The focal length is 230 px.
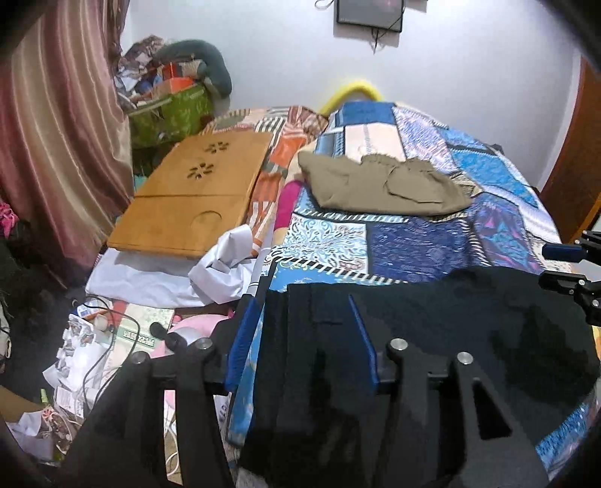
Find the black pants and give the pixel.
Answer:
(432, 338)

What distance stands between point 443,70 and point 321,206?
1.591 metres

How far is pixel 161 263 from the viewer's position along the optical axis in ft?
1.463

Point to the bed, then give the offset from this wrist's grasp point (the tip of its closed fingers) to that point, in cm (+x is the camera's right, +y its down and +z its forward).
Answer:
(413,240), offset (18.2, -3.8, 21.2)

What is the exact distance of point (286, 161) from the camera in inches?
30.22

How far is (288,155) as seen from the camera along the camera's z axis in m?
0.786

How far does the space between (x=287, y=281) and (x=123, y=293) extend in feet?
1.462

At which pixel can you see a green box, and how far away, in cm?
[169, 113], 103.5 cm

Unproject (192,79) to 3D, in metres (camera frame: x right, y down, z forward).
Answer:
(-0.702, -1.053, 1.079)

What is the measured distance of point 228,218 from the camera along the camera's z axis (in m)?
0.449

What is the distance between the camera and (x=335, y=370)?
16.1cm

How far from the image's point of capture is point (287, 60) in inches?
45.60

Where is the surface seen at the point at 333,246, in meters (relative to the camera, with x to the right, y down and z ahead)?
(0.042, 0.005, 0.304)

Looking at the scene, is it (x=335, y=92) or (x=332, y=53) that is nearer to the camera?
(x=332, y=53)

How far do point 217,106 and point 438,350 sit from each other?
1828mm

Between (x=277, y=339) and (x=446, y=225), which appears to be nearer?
(x=277, y=339)

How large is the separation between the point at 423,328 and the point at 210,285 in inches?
12.32

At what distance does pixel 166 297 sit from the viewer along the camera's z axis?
16.04 inches

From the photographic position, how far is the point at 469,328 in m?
0.187

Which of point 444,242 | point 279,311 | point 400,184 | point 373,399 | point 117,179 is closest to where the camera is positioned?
point 373,399
